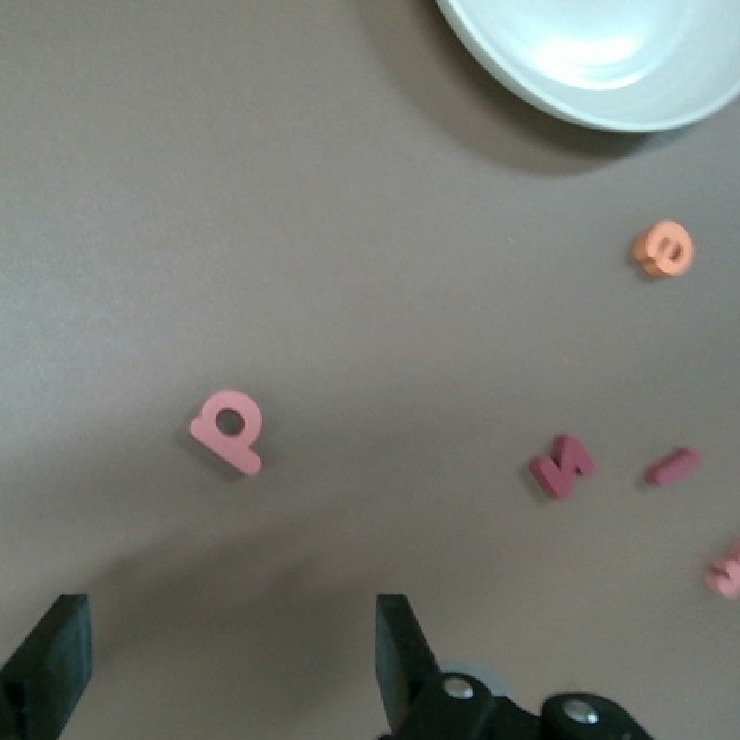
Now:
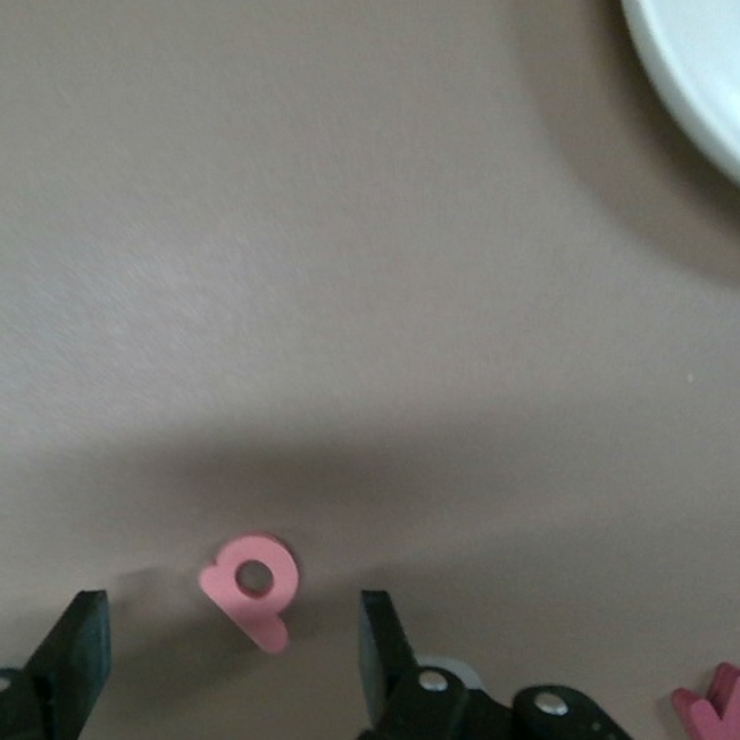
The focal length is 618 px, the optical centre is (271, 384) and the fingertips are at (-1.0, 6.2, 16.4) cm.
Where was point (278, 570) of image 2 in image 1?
[247, 415]
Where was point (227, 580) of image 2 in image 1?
[209, 424]
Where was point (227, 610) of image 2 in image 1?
[214, 447]
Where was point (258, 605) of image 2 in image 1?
[234, 441]
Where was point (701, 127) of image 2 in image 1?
[490, 62]
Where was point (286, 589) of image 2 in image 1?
[254, 428]
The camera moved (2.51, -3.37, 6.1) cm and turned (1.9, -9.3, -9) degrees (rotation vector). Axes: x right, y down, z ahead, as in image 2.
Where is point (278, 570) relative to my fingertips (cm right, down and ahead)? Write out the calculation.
Match in image 1: (247, 415)
Lens distortion: small
Without the rotation = (247, 415) rotated by (-1.9, 9.3, 9) degrees = (341, 440)
Shift in y = 440 - 570 = -130 px
Pixels from centre = 440 - 384 = 56 px
Depth = (focal length · move down - pixels from centre · move ahead) / shift = (618 · (-3.37) - 56 · 6.1) / (-130) = (-2082.66 - 341.6) / (-130) = -2424.26 / (-130) = 18.6 cm
Right of the camera = (x - centre x) · depth / focal length = (278 - 271) · 18.6 / 618 = 0.2 cm
Down from the camera = (y - centre y) · depth / focal length = (570 - 384) · 18.6 / 618 = 5.6 cm
Offset = (right, down, depth) - fingertips = (0.2, 5.6, 18.6) - (-1.0, 6.2, 16.4) = (1.2, -0.6, 2.2) cm
Between the fingers? no
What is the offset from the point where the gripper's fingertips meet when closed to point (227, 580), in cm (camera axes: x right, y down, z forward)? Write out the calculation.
Match in image 1: (209, 424)
Lens distortion: small
Without the rotation = (209, 424) rotated by (-1.9, 9.3, 9) degrees = (302, 442)
Shift in y = 442 - 580 = -138 px
Pixels from centre = 442 - 384 = 58 px
Depth = (focal length · move down - pixels from centre · move ahead) / shift = (618 · (-3.37) - 58 · 6.1) / (-138) = (-2082.66 - 353.8) / (-138) = -2436.46 / (-138) = 17.7 cm
Right of the camera = (x - centre x) · depth / focal length = (227 - 271) · 17.7 / 618 = -1.3 cm
Down from the camera = (y - centre y) · depth / focal length = (580 - 384) · 17.7 / 618 = 5.6 cm
Offset = (right, down, depth) - fingertips = (-1.3, 5.6, 17.7) - (-1.0, 6.2, 16.4) = (-0.3, -0.6, 1.3) cm
Between the fingers? maybe
